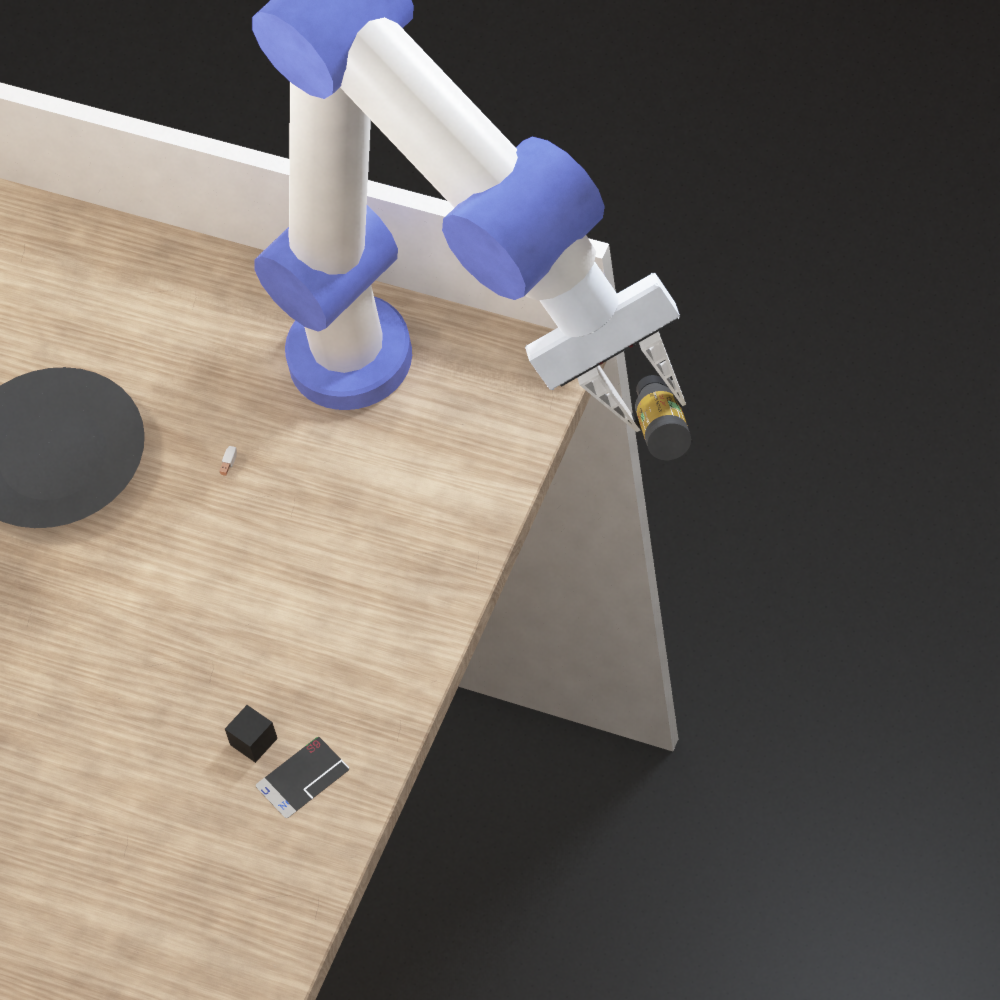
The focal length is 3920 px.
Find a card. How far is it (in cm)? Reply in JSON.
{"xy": [302, 777], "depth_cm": 408.3}
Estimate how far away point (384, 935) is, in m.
5.027
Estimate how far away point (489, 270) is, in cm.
371.0
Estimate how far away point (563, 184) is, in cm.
368.0
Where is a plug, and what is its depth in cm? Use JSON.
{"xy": [228, 460], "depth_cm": 429.3}
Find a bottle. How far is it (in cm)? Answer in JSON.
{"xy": [661, 419], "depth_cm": 382.9}
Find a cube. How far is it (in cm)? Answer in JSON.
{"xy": [251, 733], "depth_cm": 407.8}
